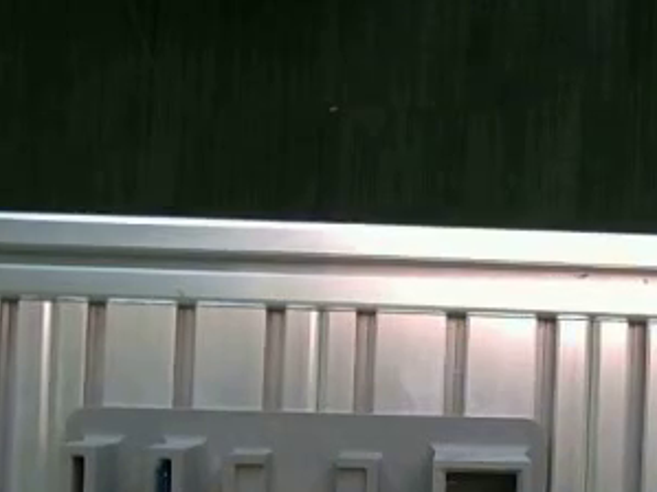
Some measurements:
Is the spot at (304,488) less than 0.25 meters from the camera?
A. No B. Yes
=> A
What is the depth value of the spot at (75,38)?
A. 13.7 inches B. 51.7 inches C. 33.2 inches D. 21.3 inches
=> B
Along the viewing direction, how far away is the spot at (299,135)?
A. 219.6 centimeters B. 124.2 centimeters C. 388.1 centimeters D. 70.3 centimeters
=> B
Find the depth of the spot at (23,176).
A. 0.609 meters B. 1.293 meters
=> B
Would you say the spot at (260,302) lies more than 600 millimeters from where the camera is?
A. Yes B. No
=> B
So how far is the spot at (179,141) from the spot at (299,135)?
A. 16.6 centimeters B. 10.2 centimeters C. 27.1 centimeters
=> A
